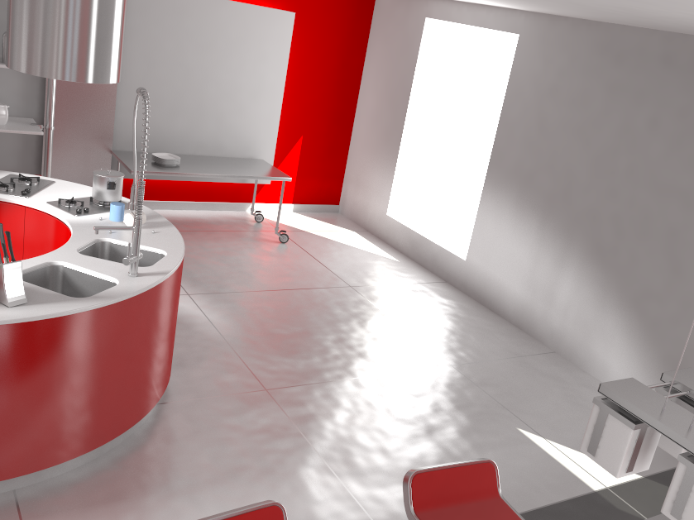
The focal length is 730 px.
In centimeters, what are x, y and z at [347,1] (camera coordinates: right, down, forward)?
(0, -282, 797)

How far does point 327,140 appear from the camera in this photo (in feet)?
27.8

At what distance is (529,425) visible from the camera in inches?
188

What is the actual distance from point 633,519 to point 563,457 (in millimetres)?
582

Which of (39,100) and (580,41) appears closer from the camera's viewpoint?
(580,41)

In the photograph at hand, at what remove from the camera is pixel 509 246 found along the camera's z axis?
6.41 metres

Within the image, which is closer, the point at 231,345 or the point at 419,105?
the point at 231,345

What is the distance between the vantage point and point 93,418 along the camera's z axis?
11.7ft

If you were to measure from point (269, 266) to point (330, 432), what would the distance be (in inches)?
106

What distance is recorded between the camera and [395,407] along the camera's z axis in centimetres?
469

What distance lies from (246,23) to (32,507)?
5.18 m

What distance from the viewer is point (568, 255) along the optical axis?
5.85 m

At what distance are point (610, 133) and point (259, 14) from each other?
12.0ft

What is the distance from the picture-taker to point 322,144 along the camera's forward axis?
847cm

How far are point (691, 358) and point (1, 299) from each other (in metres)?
4.24

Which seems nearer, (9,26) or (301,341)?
(9,26)

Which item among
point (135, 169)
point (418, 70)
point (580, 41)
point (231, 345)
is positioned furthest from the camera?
point (418, 70)

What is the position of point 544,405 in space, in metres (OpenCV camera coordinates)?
(1.38, 1.01, 5.07)

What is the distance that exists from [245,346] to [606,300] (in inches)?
108

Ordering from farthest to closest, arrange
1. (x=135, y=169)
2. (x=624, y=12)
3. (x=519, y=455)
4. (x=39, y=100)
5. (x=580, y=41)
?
1. (x=39, y=100)
2. (x=580, y=41)
3. (x=519, y=455)
4. (x=624, y=12)
5. (x=135, y=169)

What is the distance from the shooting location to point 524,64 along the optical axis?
6.21 meters

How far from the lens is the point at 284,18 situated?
7.37m

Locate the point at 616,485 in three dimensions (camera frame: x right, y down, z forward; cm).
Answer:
(158, 133, 426)
